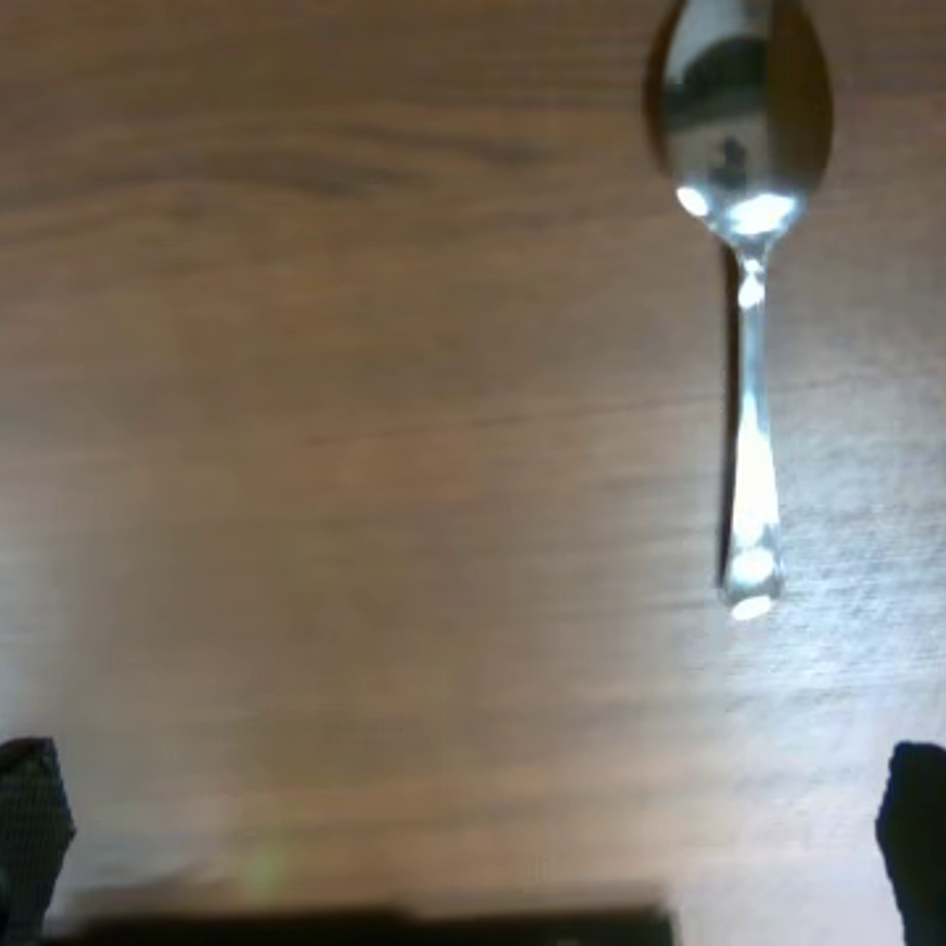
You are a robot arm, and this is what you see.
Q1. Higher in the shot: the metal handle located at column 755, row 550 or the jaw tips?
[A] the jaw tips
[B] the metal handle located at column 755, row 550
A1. B

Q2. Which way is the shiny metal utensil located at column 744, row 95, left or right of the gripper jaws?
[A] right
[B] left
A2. A

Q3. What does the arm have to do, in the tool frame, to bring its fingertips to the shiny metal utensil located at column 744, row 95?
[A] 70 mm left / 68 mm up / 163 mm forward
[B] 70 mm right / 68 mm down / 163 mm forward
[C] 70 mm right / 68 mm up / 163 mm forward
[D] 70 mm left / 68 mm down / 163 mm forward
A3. C

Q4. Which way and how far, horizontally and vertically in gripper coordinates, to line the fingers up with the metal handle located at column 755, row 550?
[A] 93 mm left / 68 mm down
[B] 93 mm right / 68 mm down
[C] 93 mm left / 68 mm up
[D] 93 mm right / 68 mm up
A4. B

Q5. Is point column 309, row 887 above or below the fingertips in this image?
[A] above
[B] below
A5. B

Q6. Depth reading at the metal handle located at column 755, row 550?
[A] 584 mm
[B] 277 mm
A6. B

